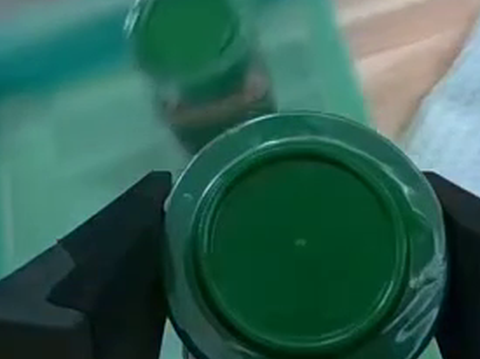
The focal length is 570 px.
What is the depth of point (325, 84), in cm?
28.9
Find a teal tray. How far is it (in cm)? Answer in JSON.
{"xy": [37, 133], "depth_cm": 30.5}
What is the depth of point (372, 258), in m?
0.085
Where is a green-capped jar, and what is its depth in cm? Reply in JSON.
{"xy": [192, 39], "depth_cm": 18.9}
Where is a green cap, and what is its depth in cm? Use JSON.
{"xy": [301, 243], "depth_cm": 8.7}
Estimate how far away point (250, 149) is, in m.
0.094
